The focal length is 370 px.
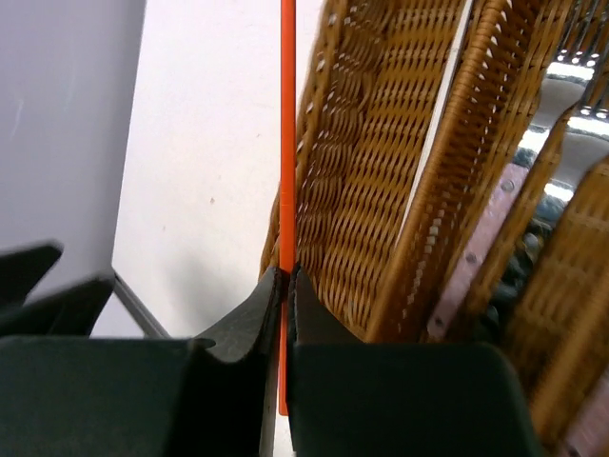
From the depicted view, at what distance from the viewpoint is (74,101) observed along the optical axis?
1.802 feet

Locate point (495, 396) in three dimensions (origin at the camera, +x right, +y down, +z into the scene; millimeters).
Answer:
(16, 14, 31)

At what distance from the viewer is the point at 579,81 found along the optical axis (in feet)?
0.617

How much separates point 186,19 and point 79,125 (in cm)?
24.8

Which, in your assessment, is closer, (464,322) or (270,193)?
(464,322)

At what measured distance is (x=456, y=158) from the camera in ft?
0.670

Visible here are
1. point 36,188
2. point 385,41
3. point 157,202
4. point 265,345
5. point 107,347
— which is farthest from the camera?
point 36,188

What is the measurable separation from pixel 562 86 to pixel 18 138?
2.087 ft

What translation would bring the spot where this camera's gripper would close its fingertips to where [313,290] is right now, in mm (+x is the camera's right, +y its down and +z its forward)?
(9, 1, -34)

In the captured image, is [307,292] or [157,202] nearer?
[307,292]

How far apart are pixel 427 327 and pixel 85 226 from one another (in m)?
0.604

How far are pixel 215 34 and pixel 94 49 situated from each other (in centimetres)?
24.7

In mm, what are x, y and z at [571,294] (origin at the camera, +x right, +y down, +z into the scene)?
(139, 31, 192)

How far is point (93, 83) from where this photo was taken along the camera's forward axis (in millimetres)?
556

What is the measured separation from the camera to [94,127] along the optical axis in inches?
22.88

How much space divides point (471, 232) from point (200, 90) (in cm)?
35.4

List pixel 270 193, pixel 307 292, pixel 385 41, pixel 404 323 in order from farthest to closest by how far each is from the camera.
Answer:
pixel 270 193 > pixel 385 41 > pixel 404 323 > pixel 307 292

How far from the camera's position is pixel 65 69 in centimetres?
52.7

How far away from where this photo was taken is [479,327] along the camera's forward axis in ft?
0.719

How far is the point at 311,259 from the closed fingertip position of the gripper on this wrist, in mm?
149

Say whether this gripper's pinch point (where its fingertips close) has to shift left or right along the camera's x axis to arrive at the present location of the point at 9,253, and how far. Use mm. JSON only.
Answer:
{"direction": "left", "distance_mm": 215}

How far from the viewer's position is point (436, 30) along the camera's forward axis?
24.0 centimetres

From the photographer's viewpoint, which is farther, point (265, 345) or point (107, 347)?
point (265, 345)

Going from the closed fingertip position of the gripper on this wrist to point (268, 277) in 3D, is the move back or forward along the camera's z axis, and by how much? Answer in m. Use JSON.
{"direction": "back", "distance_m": 0.022}

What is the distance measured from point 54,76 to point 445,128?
1.862 feet

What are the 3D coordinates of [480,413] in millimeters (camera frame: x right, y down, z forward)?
(14, 15, 30)

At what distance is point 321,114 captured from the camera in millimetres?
250
